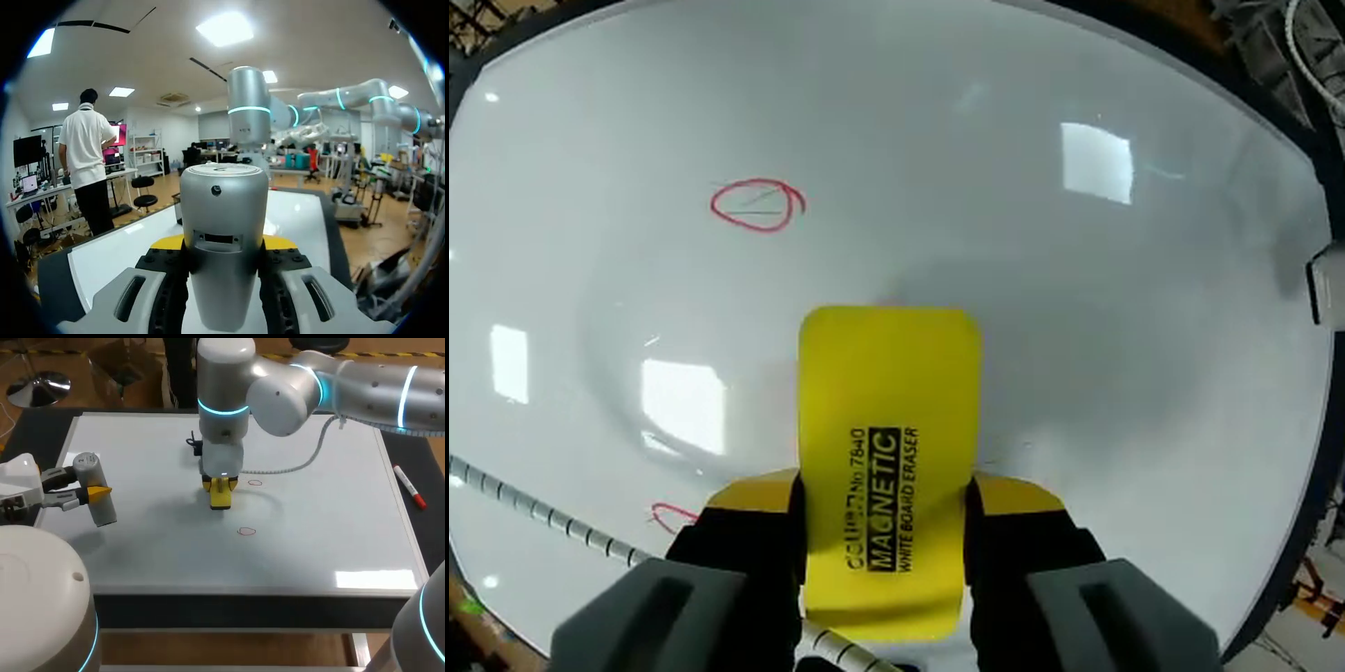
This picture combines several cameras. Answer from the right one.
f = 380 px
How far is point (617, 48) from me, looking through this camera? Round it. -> 14 cm
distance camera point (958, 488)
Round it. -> 9 cm
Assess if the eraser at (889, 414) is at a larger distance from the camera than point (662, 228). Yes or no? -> no
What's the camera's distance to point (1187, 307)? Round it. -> 16 cm
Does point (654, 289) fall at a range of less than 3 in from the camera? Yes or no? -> no
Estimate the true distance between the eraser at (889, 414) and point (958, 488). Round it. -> 3 cm
